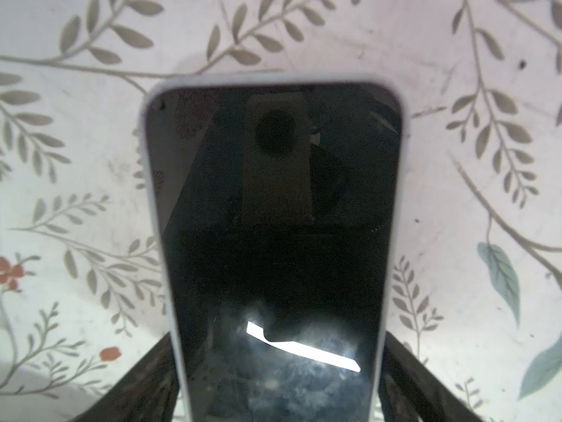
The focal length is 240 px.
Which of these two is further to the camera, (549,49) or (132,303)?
(132,303)

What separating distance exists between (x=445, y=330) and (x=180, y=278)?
9.8cm

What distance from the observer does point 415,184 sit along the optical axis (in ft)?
0.24

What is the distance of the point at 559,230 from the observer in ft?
0.25

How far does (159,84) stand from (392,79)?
2.58 inches

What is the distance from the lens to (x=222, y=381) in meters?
0.09

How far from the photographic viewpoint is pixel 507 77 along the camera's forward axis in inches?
2.53

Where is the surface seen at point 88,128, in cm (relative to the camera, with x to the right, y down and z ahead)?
(-5.8, -2.3, 7.2)

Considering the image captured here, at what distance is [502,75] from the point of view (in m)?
0.06

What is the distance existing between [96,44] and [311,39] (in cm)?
5.9

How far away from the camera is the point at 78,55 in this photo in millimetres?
66

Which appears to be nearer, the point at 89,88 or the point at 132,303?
the point at 89,88

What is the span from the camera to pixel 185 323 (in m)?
0.08

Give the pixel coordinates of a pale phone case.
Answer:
(271,77)

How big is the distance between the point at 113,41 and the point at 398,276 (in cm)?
11.0

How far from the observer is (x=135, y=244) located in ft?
0.27

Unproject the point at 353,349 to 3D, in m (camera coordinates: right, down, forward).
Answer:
(0.025, 0.044, 0.081)
